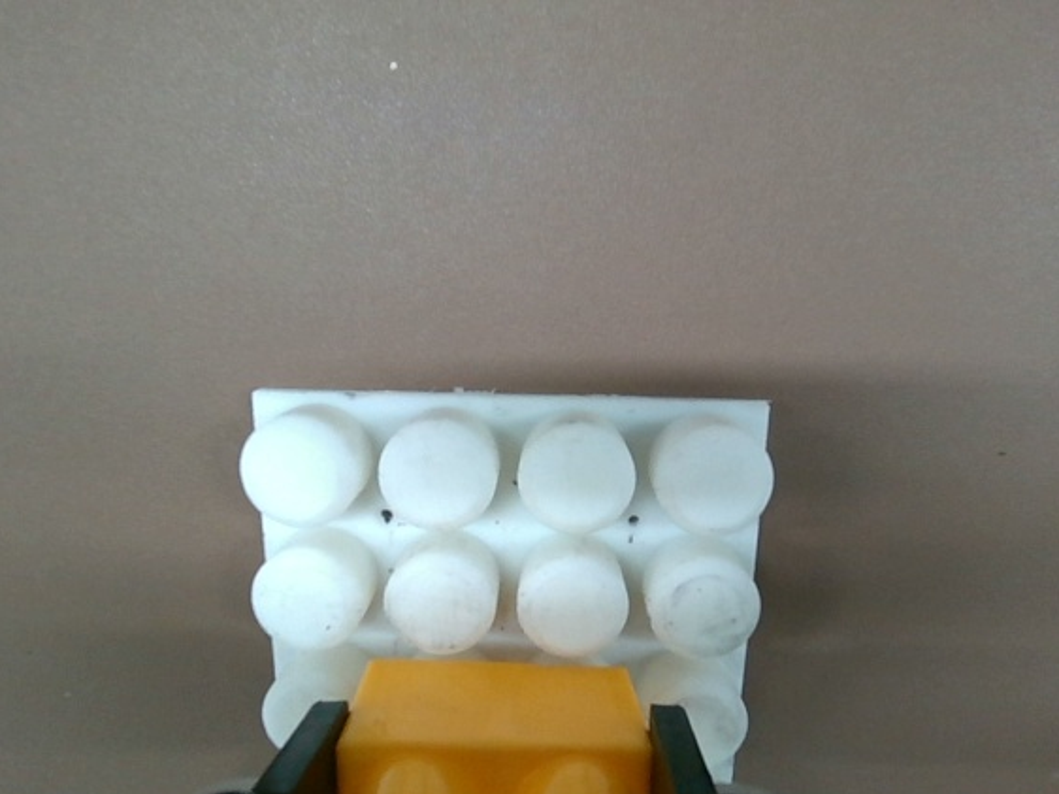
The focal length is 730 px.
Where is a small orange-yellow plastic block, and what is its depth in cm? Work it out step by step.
Pixel: (487, 772)
Edge pixels: (340, 782), (647, 782)
Span in pixels = 647 - 340 = 307 px
Actual span ≈ 5.9 cm
Depth = focal length · actual span / span in pixels = 730 · 5.9 / 307 = 14.0 cm
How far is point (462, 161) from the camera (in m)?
0.171
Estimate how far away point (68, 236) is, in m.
0.175
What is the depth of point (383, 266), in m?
0.177
